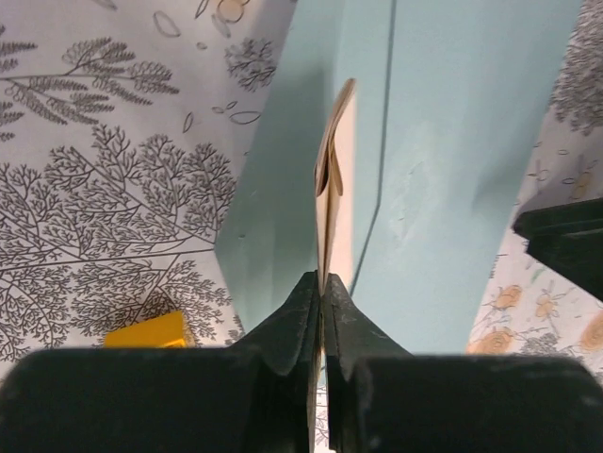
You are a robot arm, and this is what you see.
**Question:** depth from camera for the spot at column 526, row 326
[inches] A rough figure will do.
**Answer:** ~10 in

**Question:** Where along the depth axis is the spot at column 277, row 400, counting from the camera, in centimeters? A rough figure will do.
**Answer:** ~5 cm

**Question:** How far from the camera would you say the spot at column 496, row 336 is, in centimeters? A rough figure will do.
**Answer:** ~26 cm

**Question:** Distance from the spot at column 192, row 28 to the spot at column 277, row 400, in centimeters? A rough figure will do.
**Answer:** ~13 cm

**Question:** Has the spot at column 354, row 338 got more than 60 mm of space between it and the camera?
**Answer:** yes

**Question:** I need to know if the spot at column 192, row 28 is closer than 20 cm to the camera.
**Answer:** yes

